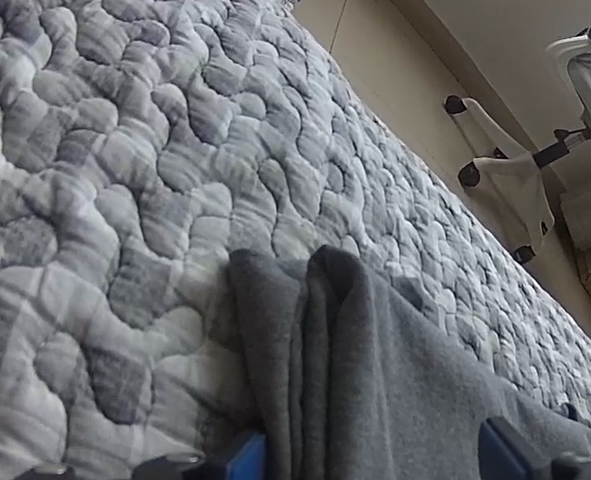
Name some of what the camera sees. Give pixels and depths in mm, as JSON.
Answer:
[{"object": "quilted cover", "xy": [22, 125], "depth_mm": 144}]

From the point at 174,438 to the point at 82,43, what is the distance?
0.392 ft

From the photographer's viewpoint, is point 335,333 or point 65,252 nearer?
point 65,252

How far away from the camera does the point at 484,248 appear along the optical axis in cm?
37.0

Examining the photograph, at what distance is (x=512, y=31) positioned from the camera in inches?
78.24

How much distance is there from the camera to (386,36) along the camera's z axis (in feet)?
5.685

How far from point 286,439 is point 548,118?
2.320 m

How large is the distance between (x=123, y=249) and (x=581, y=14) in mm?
2179

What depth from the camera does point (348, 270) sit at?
17.3 centimetres

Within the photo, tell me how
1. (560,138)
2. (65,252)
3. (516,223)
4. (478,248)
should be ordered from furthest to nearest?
(516,223)
(560,138)
(478,248)
(65,252)

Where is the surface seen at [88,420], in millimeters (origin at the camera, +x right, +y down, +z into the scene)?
(-45, 38, 121)

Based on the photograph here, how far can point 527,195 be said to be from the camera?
1.740 m

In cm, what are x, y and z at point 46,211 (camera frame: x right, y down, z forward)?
(-6.1, -0.8, 14.0)

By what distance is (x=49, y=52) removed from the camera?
6.37 inches

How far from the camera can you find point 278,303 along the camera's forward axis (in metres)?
0.160

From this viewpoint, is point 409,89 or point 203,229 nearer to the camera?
point 203,229

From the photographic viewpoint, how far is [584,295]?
2.156 meters

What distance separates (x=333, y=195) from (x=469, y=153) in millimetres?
1679
